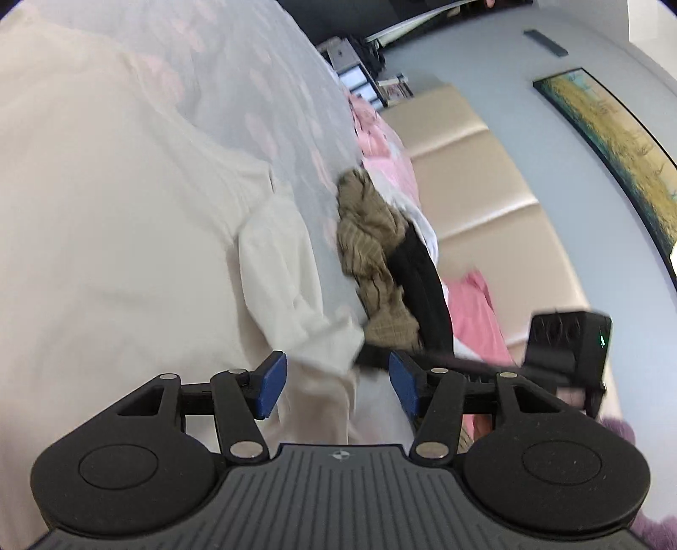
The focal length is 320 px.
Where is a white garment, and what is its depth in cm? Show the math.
Location: (400, 205)
Endpoints: (374, 168), (438, 251)
Span in pixels = sqrt((438 - 374)^2 + (251 - 168)^2) = 105 px
Physical span ≈ 21.7 cm
Depth = focal length * physical span / span in pixels = 320 * 21.7 / 105 = 66.1 cm
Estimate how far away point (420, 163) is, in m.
1.37
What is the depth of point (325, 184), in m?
0.54
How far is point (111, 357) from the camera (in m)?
0.13
